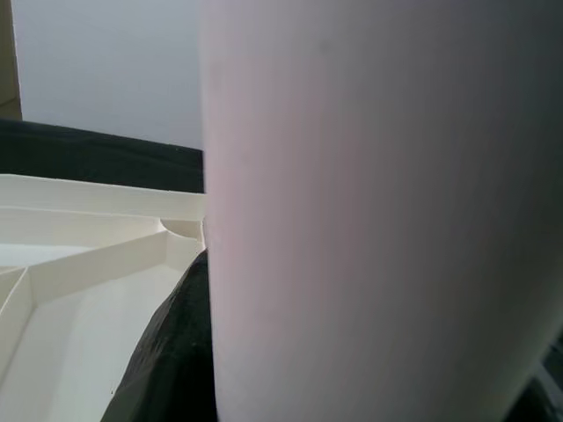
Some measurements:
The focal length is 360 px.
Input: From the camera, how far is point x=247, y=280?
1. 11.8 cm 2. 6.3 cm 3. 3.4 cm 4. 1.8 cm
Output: 2. 6.3 cm
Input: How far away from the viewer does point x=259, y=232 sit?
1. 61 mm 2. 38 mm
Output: 1. 61 mm
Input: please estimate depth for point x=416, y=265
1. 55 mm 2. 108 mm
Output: 1. 55 mm
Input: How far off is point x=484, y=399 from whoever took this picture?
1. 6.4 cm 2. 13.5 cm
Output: 1. 6.4 cm
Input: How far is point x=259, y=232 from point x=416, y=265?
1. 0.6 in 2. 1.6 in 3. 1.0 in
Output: 3. 1.0 in
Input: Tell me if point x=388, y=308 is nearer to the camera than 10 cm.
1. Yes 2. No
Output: 1. Yes
